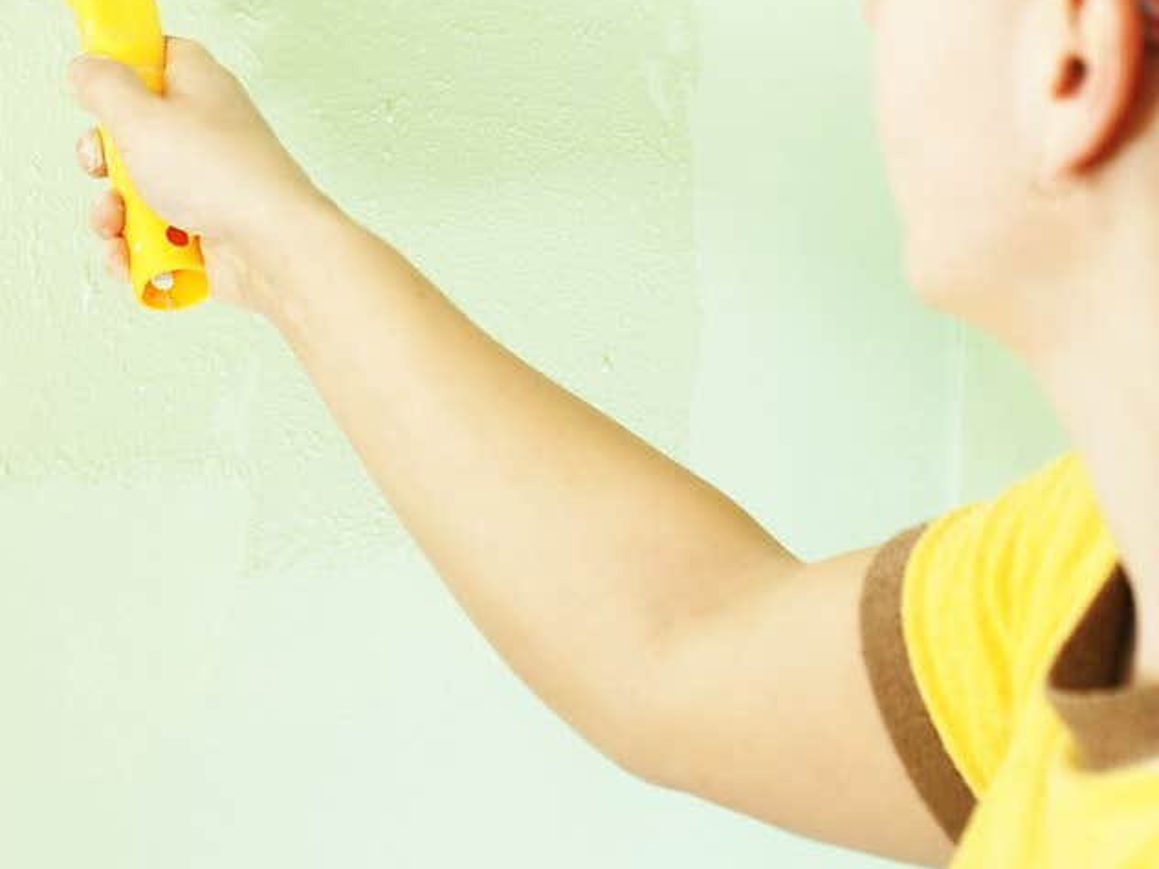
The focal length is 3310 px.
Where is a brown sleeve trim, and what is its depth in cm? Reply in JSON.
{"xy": [903, 686], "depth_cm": 101.0}
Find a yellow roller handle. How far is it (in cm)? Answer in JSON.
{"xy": [143, 52], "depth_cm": 116.1}
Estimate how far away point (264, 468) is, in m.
1.294
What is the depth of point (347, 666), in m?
1.311
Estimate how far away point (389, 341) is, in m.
1.101
